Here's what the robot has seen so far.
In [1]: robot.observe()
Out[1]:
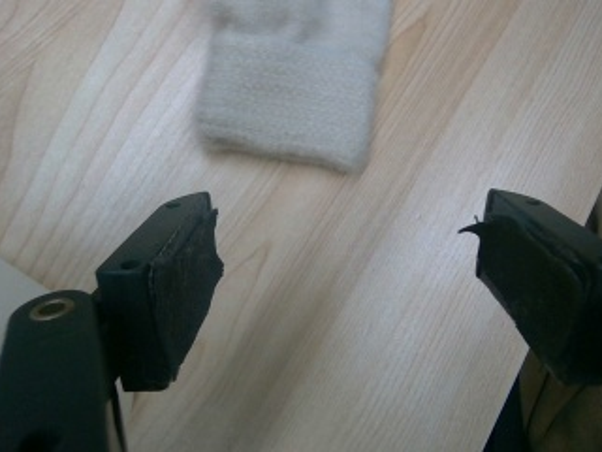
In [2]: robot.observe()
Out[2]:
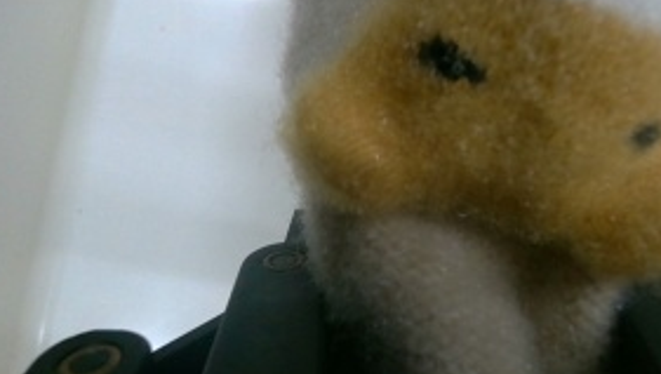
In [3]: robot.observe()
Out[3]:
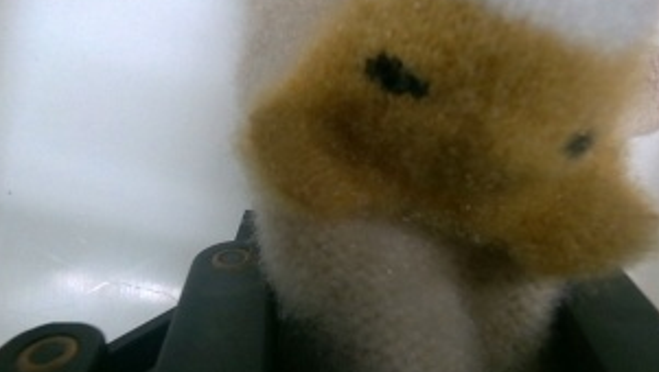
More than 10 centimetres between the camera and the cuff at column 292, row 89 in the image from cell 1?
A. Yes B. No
A
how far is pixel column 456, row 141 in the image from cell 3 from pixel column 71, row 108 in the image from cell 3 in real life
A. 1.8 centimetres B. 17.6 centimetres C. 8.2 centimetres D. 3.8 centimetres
C
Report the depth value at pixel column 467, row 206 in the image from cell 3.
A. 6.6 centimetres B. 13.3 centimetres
A
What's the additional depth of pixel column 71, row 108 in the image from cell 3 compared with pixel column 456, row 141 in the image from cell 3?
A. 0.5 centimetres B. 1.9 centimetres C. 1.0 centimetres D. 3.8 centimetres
D
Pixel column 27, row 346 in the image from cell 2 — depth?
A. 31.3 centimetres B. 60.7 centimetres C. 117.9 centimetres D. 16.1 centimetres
D
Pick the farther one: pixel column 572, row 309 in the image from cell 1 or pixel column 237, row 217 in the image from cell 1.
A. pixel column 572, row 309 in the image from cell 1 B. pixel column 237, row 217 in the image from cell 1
B
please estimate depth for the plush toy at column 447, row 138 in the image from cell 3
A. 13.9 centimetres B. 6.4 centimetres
B
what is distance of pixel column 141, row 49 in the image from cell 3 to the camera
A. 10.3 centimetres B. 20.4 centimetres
A
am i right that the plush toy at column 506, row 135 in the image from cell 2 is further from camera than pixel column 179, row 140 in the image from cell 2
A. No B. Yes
A
